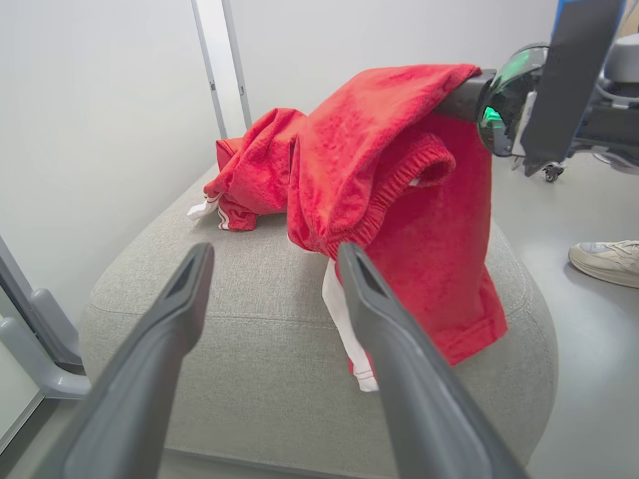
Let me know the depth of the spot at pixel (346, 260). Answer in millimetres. 99
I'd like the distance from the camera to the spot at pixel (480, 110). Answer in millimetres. 187
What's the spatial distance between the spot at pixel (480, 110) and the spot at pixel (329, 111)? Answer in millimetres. 94
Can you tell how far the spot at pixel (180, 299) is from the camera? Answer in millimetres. 81
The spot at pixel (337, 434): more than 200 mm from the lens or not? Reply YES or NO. YES.
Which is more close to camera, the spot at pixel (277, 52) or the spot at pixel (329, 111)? spot at pixel (329, 111)
